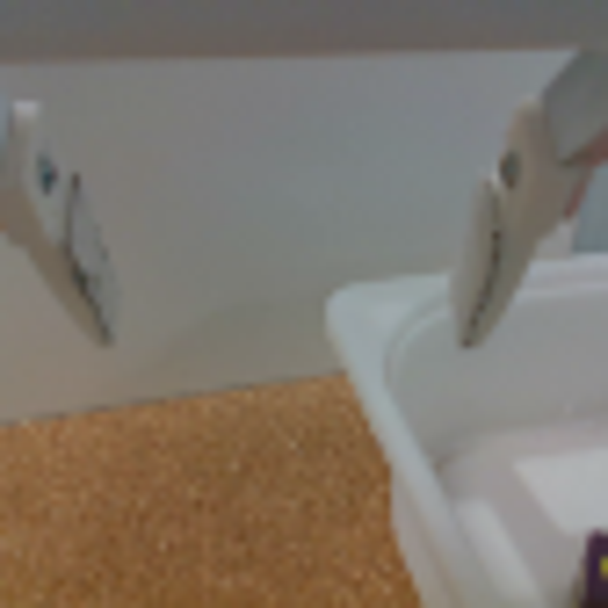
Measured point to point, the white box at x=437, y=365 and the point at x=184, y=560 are 15.3 centimeters apart.
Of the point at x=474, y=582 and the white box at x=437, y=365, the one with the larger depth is the white box at x=437, y=365.
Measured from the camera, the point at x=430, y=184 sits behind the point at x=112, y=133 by 6.7 centimeters.
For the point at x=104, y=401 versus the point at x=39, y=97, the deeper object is the point at x=104, y=401.
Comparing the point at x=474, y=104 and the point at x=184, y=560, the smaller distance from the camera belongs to the point at x=184, y=560.
